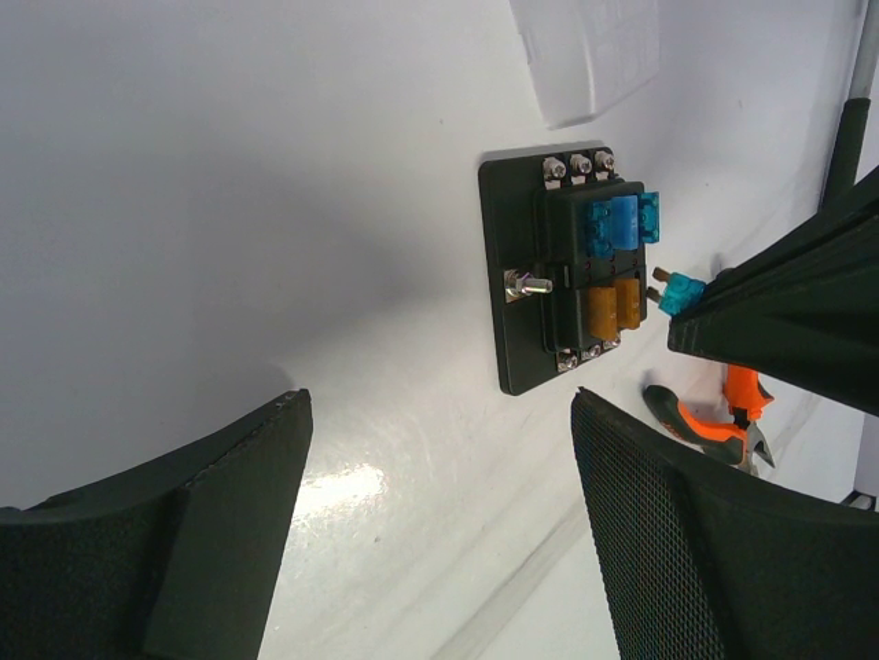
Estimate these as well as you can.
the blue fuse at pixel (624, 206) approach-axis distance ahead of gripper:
0.072 metres
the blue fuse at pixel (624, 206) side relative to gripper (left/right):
right
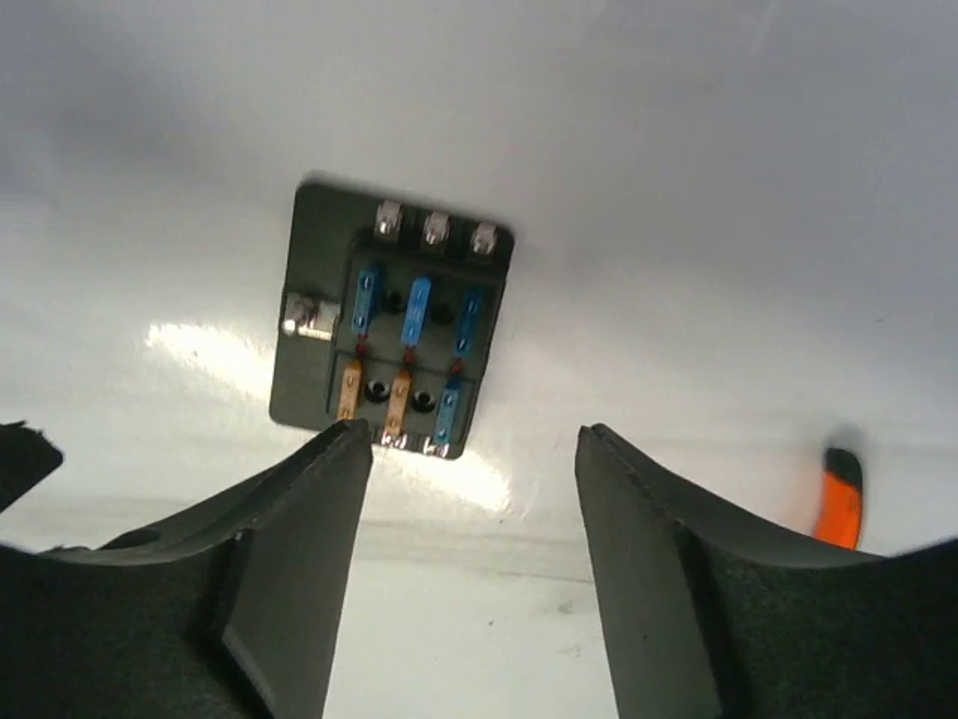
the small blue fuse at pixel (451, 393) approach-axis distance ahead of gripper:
0.034 metres
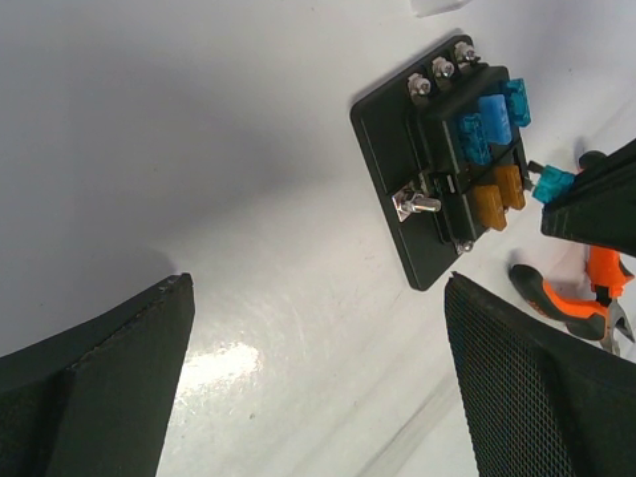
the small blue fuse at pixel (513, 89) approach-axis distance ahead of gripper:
0.084 metres
